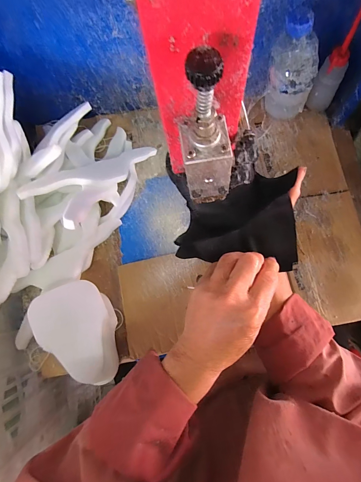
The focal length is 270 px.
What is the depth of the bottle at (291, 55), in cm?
48.7
